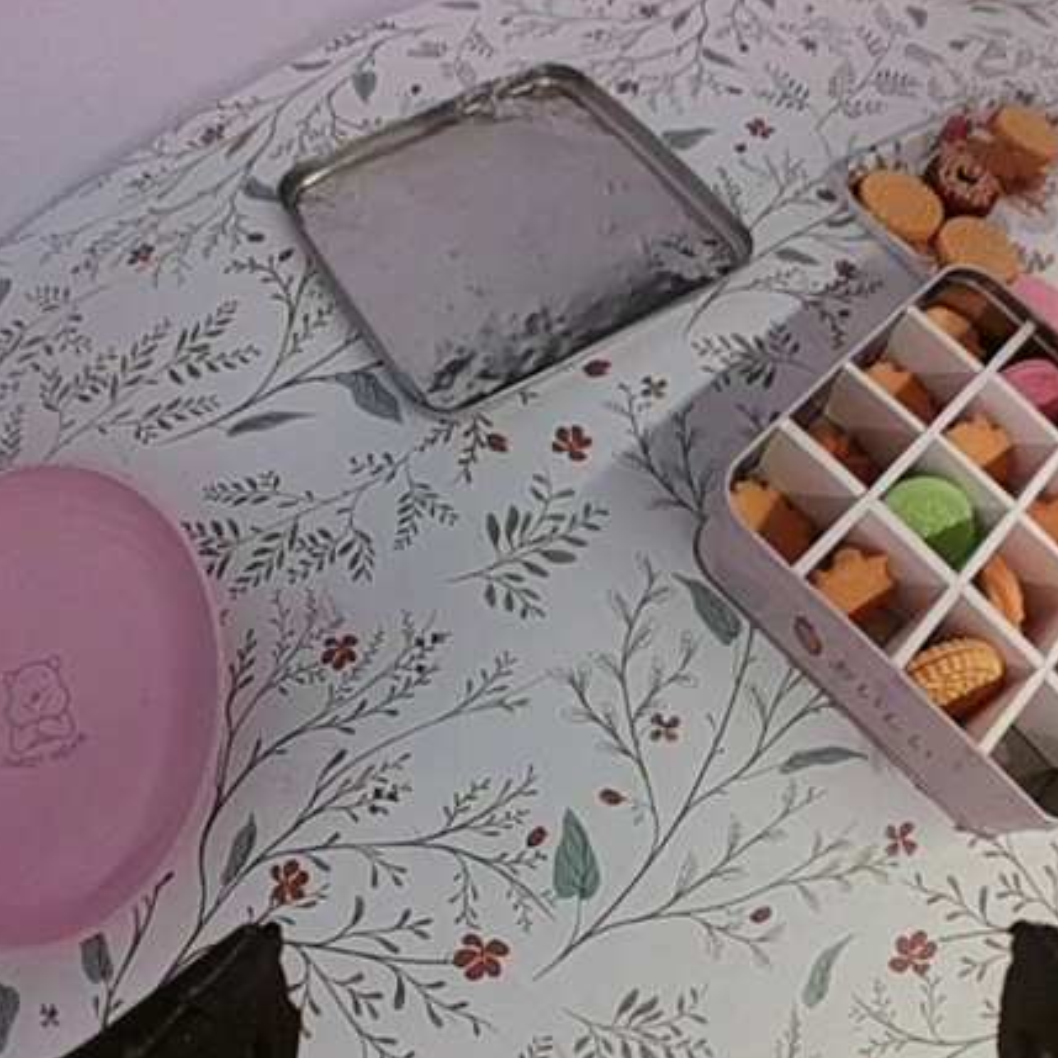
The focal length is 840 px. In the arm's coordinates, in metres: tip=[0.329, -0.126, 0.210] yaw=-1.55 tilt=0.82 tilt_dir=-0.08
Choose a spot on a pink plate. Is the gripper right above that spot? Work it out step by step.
Pink plate: pixel (40, 630)
Spot straight below the gripper: (581, 907)
Offset right in the picture: about -0.232 m
Offset up in the picture: about 0.090 m
Picture right, in the arm's axes = (cos(yaw), sin(yaw)) = (cos(-1.55), sin(-1.55)) = (0.021, -1.000)
Picture up, in the arm's axes = (-sin(yaw), cos(yaw)) = (1.000, 0.021)
Move = offset right * picture right + offset up * picture up = -0.232 * (0.021, -1.000) + 0.090 * (1.000, 0.021) = (0.085, 0.234) m
New position = tip + move = (0.329, -0.126) + (0.085, 0.234) = (0.414, 0.108) m
Distance to move = sqrt(0.085^2 + 0.234^2) = 0.249 m
Lined up (within 0.02 m)? 0.249 >= 0.02, so no
